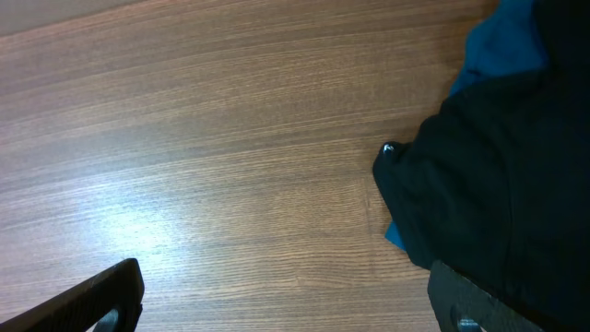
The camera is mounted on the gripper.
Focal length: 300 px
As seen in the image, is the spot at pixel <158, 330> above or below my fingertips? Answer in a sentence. The spot at pixel <158, 330> appears below the fingertips in the image.
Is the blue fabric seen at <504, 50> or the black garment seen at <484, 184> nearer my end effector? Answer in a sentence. Checking the blue fabric seen at <504, 50> against the black garment seen at <484, 184>, the one nearer my gripper is the black garment.
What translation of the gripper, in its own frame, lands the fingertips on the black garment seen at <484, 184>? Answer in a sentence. Using the gripper's own axes, the move from the fingertips to the black garment seen at <484, 184> is 170 mm right, 55 mm down and 163 mm forward.
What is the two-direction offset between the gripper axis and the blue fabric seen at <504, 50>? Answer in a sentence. To line the gripper up with the blue fabric seen at <504, 50> in its own frame, it should move 202 mm right and 53 mm up.
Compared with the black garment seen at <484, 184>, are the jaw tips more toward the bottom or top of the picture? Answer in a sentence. The jaw tips are closer to the bottom edge than the black garment seen at <484, 184>.
